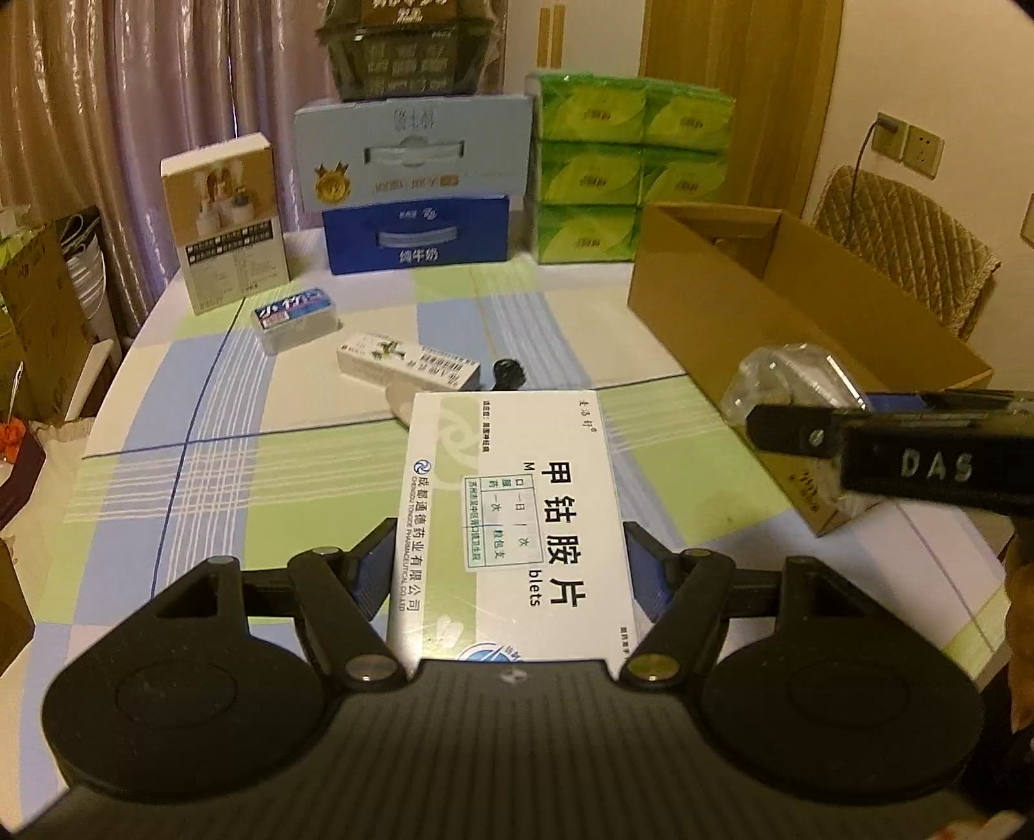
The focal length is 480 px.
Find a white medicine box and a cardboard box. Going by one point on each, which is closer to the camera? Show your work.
White medicine box: pixel (510, 511), depth ≈ 14.5 cm
Cardboard box: pixel (776, 311), depth ≈ 31.5 cm
Compare the depths: 14.5 < 31.5
Answer: white medicine box
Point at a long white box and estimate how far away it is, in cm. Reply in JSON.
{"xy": [406, 362], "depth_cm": 40.1}
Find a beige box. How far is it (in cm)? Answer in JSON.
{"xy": [225, 220], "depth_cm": 45.2}
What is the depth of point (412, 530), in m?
0.140
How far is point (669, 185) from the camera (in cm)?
56.0
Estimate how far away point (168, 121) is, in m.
0.997
